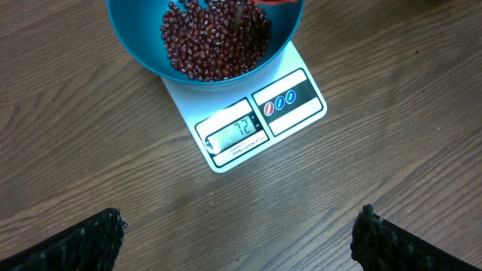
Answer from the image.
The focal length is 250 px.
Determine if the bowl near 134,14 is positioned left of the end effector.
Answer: yes
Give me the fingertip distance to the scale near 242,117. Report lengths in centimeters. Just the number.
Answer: 18.9
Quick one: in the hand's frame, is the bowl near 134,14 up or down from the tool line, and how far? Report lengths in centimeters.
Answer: 7.4 up
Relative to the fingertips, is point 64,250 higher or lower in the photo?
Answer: lower
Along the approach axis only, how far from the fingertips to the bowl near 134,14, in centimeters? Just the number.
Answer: 18.7
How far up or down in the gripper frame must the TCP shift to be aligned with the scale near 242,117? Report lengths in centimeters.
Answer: 3.1 down
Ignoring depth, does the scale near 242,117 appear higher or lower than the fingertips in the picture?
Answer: higher
